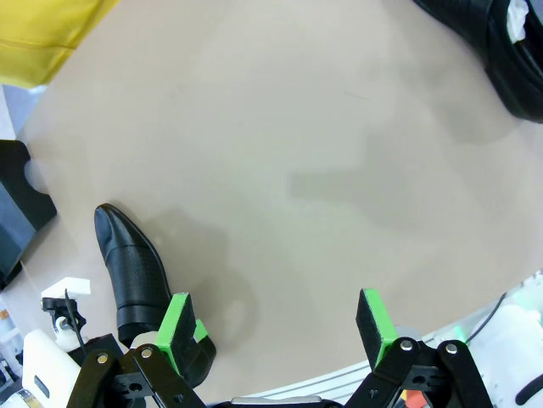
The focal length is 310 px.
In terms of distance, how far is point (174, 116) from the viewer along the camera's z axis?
345 mm

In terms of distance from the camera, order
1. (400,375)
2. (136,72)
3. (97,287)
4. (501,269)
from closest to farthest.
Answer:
(400,375), (501,269), (136,72), (97,287)

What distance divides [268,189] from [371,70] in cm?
16.9

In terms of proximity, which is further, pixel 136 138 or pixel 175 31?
pixel 136 138

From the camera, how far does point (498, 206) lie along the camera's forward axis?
280mm

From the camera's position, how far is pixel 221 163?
1.131ft

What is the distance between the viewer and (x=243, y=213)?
1.161 ft

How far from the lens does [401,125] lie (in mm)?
290

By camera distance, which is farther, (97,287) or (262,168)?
(97,287)

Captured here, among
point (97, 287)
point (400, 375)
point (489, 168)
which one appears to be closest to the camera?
point (400, 375)

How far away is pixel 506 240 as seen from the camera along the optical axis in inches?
11.26

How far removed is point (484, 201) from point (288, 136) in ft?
0.76

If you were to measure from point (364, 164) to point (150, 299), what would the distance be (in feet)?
0.96

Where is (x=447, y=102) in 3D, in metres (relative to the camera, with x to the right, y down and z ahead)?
(0.184, -0.111, 0.271)

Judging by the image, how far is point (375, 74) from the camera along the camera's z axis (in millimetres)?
283

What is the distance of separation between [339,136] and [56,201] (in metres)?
0.45

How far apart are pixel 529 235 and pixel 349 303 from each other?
0.797 feet

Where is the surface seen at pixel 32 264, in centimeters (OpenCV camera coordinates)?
(-49.0, 11.3, 49.3)

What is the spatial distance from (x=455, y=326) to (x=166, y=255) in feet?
1.60

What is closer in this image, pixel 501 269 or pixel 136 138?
pixel 501 269

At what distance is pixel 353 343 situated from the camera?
36.2 cm

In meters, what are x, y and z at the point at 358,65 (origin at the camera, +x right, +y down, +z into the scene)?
(0.090, -0.148, 0.285)

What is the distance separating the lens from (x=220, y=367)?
42.4 centimetres
